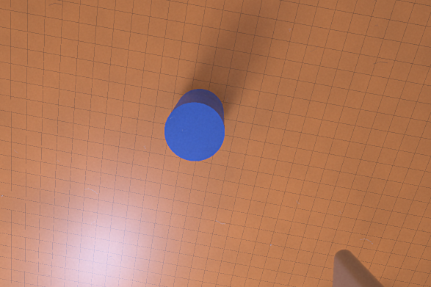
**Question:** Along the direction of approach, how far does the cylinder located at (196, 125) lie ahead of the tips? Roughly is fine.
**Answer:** 15 cm.

